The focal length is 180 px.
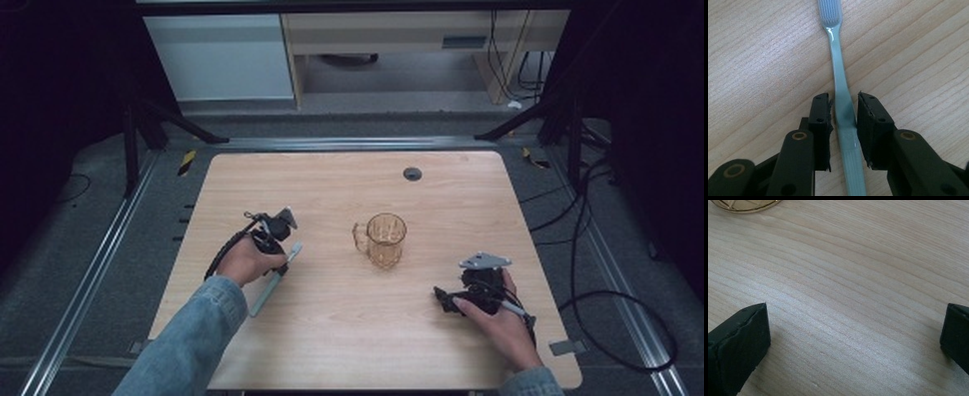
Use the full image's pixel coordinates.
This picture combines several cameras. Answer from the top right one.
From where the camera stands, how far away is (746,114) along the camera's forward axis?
0.356ft

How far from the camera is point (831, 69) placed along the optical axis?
11.0 centimetres

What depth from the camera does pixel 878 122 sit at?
0.239 feet

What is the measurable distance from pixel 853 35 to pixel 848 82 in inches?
1.12

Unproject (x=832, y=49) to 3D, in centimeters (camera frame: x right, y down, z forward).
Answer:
(-0.4, -2.9, 10.5)

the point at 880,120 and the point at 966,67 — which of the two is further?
the point at 966,67

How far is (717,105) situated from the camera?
0.105 metres

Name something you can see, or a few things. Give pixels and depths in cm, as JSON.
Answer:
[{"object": "pale green toothbrush", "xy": [840, 82], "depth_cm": 10.5}]

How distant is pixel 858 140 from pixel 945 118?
0.069 m

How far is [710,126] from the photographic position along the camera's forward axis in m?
0.107

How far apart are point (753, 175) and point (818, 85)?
6.6cm

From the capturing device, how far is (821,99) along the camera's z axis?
0.087 metres

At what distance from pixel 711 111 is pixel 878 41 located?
4.48 inches

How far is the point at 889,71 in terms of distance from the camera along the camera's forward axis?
11.4cm

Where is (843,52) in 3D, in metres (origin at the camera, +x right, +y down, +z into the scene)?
(0.003, -0.028, 0.108)

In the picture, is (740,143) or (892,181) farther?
(740,143)

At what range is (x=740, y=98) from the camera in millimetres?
106

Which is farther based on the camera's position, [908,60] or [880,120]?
[908,60]
